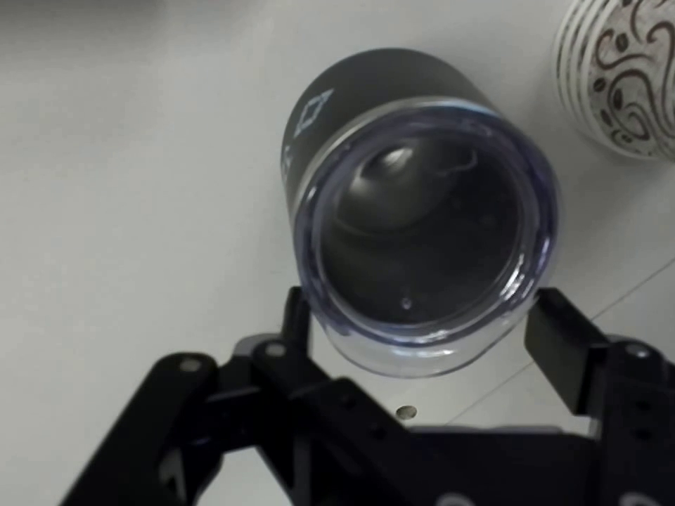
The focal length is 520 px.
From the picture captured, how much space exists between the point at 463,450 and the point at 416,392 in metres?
0.261

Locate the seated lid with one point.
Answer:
(422, 225)

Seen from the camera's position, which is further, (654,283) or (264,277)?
(654,283)

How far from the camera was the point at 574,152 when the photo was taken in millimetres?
272

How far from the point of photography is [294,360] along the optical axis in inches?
4.57

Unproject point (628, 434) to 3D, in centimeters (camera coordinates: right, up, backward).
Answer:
(4.8, -3.0, -8.7)

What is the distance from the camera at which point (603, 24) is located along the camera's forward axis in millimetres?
211

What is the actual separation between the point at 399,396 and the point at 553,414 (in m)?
0.117

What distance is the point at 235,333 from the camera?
30.5 cm

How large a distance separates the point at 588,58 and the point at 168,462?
0.723ft

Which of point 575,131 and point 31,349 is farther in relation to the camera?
point 31,349

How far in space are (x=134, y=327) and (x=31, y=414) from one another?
97 mm

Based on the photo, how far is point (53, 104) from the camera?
233 millimetres

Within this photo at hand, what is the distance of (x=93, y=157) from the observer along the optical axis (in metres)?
0.246

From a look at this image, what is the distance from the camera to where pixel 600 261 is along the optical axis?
1.009 ft

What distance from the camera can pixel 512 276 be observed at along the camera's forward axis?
0.155m

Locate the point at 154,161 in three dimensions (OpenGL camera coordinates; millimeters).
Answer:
(-90, 45, -250)
